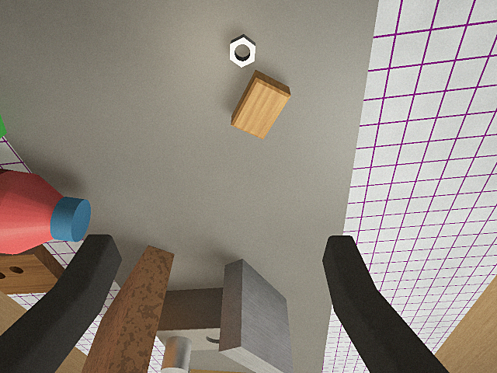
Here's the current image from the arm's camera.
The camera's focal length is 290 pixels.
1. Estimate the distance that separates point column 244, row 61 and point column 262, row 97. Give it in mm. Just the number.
20
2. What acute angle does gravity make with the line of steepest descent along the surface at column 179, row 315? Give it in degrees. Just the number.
0
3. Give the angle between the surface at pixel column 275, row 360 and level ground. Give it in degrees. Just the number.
90
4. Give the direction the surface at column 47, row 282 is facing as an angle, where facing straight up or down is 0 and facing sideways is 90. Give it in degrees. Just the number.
0
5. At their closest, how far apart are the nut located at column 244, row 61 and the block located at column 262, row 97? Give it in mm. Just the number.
6
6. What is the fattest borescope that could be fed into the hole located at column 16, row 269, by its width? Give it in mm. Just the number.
12
